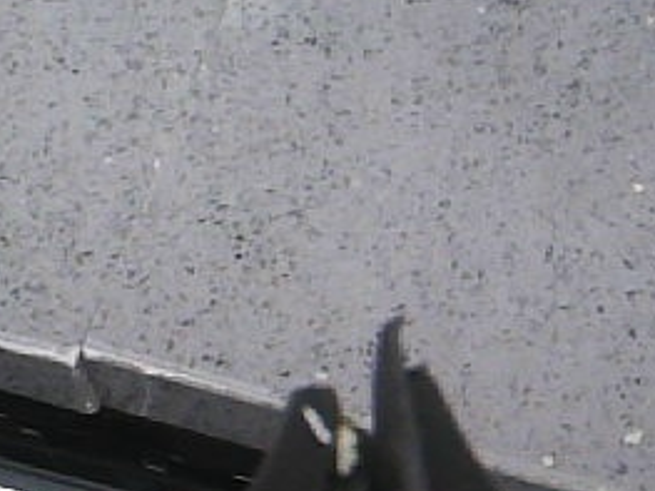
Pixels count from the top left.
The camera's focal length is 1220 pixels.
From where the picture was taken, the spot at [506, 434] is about 12.2 inches away.
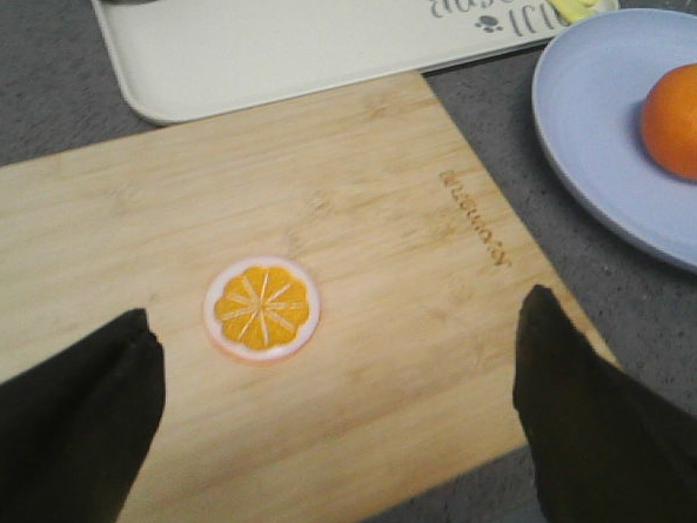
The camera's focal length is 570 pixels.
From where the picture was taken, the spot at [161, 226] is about 12.1 inches away.
